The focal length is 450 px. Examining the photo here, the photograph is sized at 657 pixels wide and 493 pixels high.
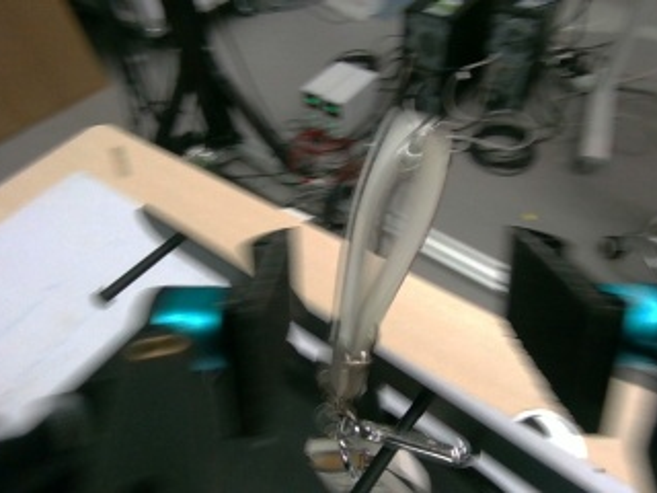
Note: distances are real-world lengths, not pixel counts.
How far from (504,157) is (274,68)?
0.96 m

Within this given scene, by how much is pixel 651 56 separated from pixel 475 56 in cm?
80.2

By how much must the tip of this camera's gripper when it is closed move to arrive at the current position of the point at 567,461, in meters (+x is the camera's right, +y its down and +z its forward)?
(0.150, 0.142, 0.186)

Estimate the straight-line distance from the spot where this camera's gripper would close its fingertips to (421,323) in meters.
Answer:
0.29

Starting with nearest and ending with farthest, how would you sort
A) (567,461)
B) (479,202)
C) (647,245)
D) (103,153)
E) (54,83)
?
(567,461) < (103,153) < (647,245) < (479,202) < (54,83)

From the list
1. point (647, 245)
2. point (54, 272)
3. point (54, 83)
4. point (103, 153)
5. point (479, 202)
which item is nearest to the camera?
point (54, 272)

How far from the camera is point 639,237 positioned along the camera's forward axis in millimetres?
1097

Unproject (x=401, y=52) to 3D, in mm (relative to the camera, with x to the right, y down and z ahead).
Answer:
(236, -624, 1419)

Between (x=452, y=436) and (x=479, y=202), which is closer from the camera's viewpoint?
(x=452, y=436)

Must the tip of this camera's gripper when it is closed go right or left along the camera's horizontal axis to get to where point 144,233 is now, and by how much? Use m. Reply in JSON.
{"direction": "left", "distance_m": 0.202}

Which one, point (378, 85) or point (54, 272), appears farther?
point (378, 85)

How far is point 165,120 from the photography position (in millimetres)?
1136

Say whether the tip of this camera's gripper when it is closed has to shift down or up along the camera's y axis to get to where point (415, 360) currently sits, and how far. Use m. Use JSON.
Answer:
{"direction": "down", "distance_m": 0.088}

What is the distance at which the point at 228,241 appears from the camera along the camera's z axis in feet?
1.50

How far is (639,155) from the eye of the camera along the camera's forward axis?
132.6cm

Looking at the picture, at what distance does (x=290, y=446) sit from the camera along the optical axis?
32.1 centimetres

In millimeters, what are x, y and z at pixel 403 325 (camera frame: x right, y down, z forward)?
(66, 69, 388)

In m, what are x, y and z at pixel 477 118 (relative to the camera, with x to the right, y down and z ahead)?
(0.496, -0.427, 1.456)

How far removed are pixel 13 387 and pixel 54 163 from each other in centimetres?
29.8

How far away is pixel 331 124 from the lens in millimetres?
1418

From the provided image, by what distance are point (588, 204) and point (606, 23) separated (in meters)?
0.97

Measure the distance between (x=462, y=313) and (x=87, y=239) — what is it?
379mm

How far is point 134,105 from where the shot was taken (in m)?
1.25

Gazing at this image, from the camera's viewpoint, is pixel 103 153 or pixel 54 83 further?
pixel 54 83

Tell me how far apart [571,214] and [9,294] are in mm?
1257

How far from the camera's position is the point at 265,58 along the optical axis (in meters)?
1.83

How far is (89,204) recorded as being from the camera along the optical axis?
1.640 feet
